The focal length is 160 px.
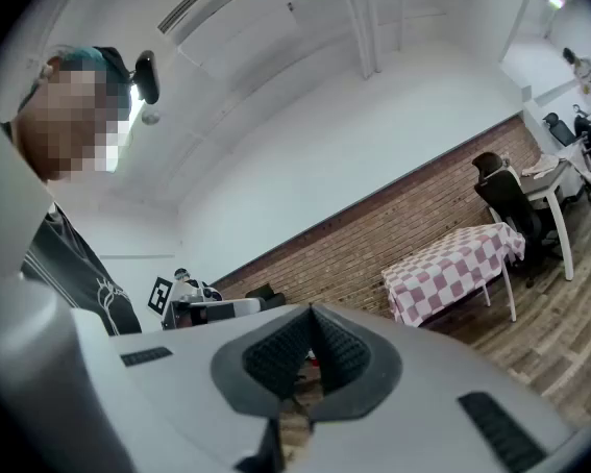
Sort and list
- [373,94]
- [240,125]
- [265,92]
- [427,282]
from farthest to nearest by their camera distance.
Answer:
[240,125], [265,92], [373,94], [427,282]

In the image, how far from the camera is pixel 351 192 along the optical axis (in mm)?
1391

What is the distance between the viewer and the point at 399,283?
73.9 centimetres

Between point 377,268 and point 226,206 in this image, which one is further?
point 226,206

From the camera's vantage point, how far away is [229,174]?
2064mm

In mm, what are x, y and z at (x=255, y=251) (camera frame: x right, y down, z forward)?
(-463, 178, 1823)

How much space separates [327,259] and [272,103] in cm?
204.5

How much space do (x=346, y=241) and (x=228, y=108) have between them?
6.948 feet

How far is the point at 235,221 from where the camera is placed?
1.975 metres

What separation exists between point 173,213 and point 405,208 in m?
3.577

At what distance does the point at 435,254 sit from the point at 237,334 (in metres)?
1.153

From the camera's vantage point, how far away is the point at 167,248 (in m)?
2.288

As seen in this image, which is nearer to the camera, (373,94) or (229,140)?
(373,94)

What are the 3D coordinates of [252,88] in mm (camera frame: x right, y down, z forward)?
(-557, -1739, 1395)

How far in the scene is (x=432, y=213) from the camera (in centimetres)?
116.3

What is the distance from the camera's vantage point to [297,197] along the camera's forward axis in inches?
63.75

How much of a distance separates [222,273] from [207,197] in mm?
1172

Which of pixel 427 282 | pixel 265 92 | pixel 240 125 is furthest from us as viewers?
pixel 240 125

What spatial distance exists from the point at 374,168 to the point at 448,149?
0.811 m

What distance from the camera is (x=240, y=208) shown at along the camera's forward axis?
6.380 feet

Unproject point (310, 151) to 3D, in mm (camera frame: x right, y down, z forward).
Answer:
(147, -929, 1567)

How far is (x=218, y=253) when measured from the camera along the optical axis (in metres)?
2.093

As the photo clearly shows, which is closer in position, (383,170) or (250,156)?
(383,170)
